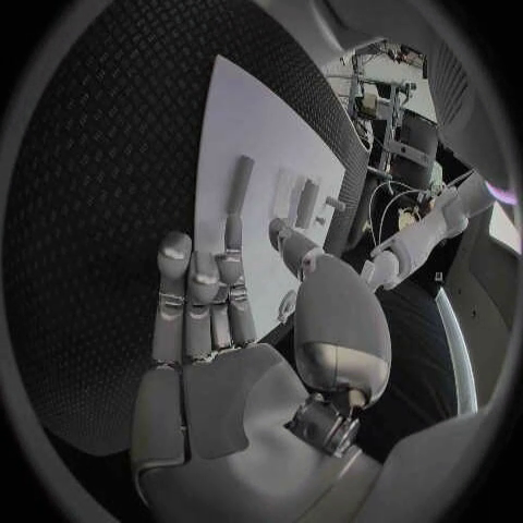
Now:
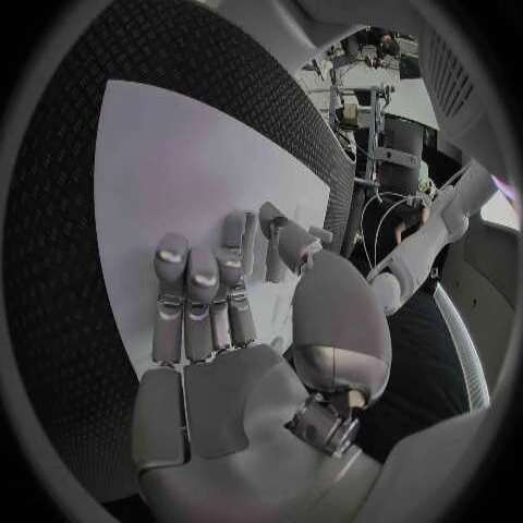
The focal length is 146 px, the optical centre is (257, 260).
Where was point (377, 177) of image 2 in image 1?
[391, 169]
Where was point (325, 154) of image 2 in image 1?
[342, 138]
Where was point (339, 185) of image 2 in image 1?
[353, 170]
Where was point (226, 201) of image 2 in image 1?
[277, 160]
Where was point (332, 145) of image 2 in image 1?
[349, 132]
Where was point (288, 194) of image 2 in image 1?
[314, 166]
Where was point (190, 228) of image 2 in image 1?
[255, 172]
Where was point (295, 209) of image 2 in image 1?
[318, 179]
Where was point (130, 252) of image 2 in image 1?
[217, 176]
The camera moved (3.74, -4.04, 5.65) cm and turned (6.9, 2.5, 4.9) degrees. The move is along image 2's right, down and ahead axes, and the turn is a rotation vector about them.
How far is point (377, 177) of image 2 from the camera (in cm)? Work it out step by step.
Same point in image 1: (391, 169)
Lens distortion: too large to triangulate
Depth: about 90.8 cm
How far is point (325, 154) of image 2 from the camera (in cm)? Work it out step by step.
Same point in image 1: (342, 138)
Lens distortion: too large to triangulate
Depth: about 25.7 cm
